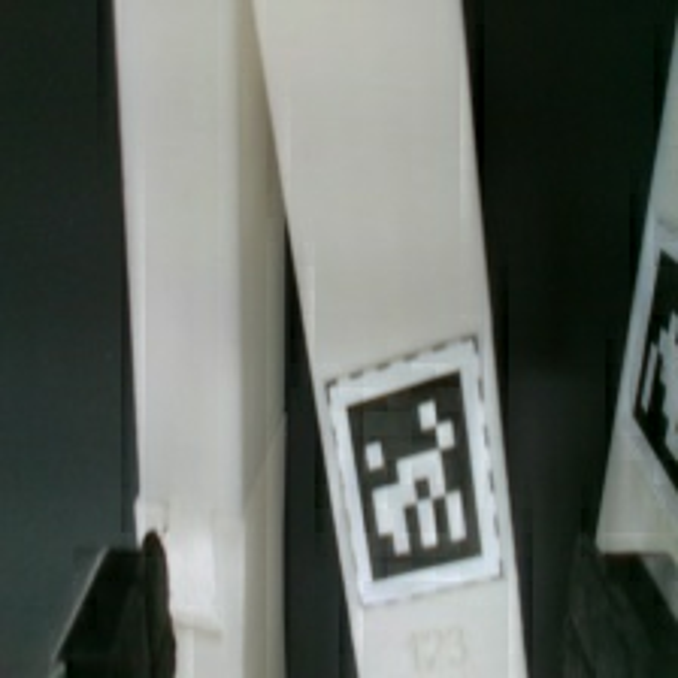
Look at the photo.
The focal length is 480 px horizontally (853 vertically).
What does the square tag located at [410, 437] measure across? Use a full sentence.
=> The square tag located at [410, 437] measures 2.5 cm across.
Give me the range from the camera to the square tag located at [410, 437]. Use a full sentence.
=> In camera coordinates, the square tag located at [410, 437] has a depth of 8.2 cm.
